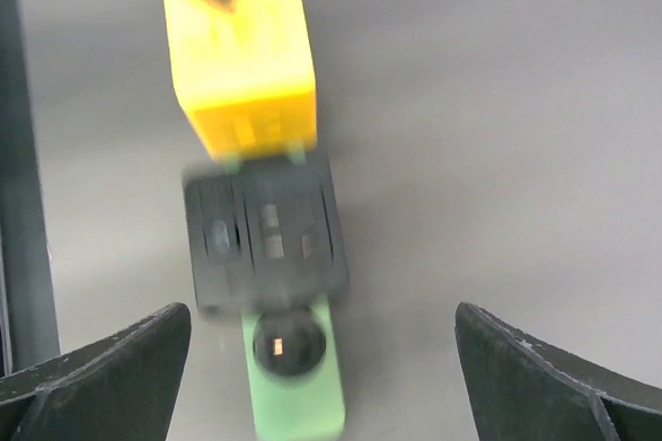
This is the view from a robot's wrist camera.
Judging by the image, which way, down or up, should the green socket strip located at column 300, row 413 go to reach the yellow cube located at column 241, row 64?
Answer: up
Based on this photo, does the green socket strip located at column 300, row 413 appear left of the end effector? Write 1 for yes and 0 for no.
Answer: 1
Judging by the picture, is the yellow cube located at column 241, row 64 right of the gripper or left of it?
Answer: left
